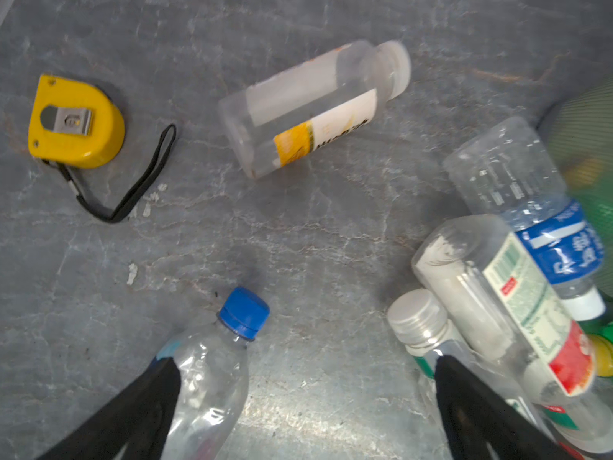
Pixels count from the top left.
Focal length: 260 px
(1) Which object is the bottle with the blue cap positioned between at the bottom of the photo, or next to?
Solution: Next to the left gripper finger
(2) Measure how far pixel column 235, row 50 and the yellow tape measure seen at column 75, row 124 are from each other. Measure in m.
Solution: Close to 0.139 metres.
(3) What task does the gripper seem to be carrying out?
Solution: It seems to be picking up or sorting plastic bottles.
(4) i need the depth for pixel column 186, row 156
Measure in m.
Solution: The depth is 0.216 metres.
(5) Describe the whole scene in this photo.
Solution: Several plastic bottles lie on a worn grey surface, with a group of them crowded together on the right. A yellow tape measure with a black strap sits at the upper left. Two dark gripper fingers reach in from the bottom edge.
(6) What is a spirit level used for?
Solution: It is used to check whether a surface is perfectly horizontal or vertical.
